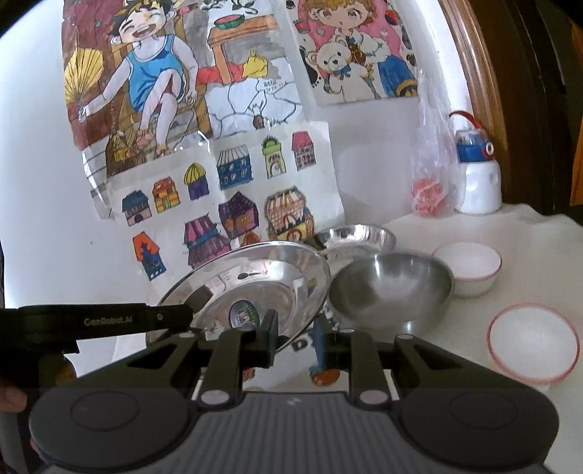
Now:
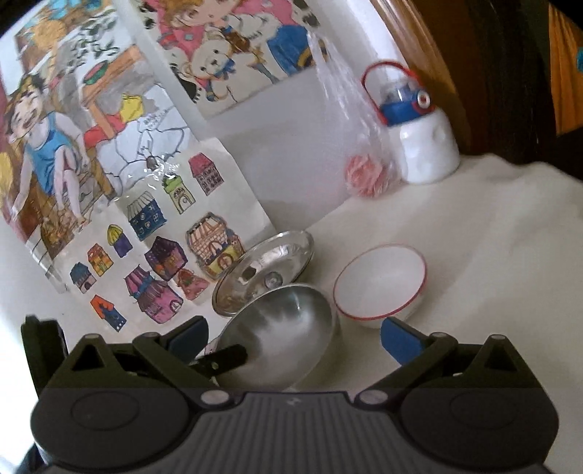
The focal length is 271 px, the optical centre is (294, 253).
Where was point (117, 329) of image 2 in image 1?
[151, 277]
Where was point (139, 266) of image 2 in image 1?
[207, 215]
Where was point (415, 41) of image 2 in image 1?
[487, 103]
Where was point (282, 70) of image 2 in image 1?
[384, 90]
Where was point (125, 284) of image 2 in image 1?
[183, 229]
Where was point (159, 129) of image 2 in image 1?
[275, 96]
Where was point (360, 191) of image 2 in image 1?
[424, 208]
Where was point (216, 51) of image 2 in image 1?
[339, 53]
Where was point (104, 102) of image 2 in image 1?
[231, 50]
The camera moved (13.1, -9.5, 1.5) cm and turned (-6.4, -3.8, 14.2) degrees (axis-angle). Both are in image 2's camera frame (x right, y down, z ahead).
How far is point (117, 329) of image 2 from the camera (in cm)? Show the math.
In image 1: (151, 277)
Lens distortion: too large to triangulate
Estimated depth ≈ 41.6 cm
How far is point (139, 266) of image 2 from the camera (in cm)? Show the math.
In image 1: (207, 215)
Lens distortion: too large to triangulate
Estimated depth ≈ 39.5 cm
